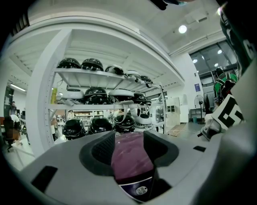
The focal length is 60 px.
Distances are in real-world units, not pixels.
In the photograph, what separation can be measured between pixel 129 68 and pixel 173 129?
350.3 cm

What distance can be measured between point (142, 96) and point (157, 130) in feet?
2.229

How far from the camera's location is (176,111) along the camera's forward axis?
10.555ft

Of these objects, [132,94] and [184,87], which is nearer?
[132,94]

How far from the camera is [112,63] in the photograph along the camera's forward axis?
69.73 inches

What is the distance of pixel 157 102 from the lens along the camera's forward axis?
1212mm

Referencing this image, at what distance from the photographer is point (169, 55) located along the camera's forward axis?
3.394 m

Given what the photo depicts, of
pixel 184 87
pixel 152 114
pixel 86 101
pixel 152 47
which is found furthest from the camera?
pixel 152 114

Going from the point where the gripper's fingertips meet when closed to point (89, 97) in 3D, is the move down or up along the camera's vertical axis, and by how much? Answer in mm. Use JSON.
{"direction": "up", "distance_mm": 95}

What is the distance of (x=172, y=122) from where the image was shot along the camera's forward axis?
329.4cm

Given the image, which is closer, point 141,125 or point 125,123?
point 125,123

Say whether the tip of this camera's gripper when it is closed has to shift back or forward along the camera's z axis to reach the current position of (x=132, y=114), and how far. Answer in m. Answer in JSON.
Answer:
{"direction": "forward", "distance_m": 0.698}

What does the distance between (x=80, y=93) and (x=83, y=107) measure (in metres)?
0.202

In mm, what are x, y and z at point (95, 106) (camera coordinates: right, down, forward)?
(-370, 52, 603)

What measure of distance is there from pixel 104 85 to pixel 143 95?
30.03 inches

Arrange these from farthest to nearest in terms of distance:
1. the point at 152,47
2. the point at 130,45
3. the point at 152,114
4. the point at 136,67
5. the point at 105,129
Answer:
the point at 152,114, the point at 136,67, the point at 152,47, the point at 130,45, the point at 105,129

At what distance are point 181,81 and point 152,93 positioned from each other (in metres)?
2.889

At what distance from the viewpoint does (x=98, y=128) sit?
668 millimetres

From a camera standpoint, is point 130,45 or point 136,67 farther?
point 136,67

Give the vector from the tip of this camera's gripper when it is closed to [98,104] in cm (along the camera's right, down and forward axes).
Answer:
(-35.0, -1.8, 51.4)

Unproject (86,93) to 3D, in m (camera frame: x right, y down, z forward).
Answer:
(-0.492, -0.089, 0.619)

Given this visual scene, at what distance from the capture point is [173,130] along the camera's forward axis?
242.6cm

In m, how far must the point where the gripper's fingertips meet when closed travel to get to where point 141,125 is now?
0.985

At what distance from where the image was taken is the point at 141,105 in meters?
0.919

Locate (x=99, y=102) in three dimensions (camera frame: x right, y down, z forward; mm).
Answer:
(-336, 13, 641)

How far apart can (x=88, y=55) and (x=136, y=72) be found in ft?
4.968

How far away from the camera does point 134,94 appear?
104.6 centimetres
